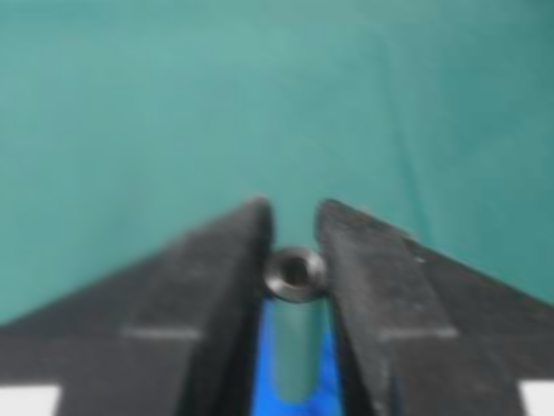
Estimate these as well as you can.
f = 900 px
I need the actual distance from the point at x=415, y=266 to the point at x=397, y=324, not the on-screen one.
2.0 centimeters

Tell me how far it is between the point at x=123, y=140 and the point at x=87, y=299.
23.3 centimeters

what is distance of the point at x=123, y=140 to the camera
32.5 centimeters

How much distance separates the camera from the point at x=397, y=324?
9.0 centimeters

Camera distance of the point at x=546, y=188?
32.6 centimeters

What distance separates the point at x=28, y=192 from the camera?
30.9 centimeters

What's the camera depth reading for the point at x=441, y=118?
34.2 centimeters

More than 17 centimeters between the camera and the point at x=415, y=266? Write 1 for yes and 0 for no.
0

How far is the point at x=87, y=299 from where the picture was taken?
9.7 centimeters

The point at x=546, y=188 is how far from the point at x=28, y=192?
18.4 centimeters

